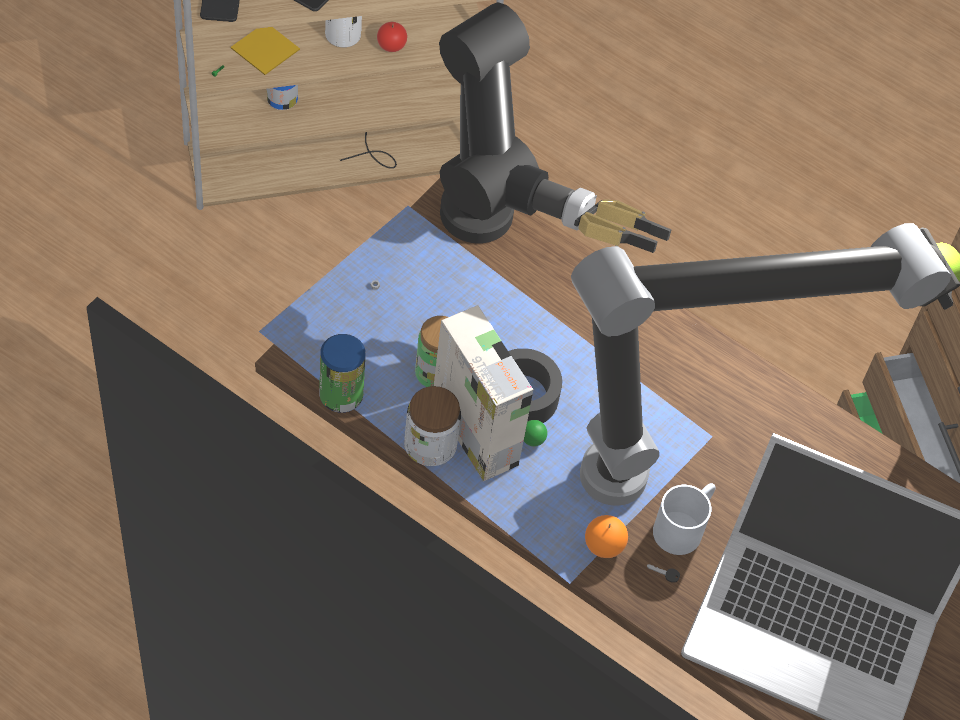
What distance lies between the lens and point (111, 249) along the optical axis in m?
4.204

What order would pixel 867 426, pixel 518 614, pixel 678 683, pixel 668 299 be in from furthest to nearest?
pixel 678 683, pixel 867 426, pixel 668 299, pixel 518 614

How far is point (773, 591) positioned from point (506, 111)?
791 mm

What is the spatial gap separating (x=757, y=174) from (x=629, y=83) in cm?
37.6

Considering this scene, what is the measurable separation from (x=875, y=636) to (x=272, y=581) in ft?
2.822

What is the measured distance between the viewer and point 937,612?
282.5cm

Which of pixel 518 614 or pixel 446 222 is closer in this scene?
pixel 518 614

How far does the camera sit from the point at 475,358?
9.094 ft

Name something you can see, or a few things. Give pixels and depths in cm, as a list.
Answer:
- can (342, 372): 285.9 cm
- key (668, 573): 285.1 cm

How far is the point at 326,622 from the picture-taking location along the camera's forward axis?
267.8cm

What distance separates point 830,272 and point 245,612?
0.978m

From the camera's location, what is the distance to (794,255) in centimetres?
252.7

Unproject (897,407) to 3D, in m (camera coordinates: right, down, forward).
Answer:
(0.813, 0.092, 3.839)

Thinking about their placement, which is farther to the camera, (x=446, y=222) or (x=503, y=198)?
(x=446, y=222)

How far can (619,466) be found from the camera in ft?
9.209

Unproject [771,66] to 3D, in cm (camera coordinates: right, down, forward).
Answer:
(68.5, -69.0, 463.8)

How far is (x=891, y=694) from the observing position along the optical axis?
2.766 metres

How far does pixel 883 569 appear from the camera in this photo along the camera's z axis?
9.248ft
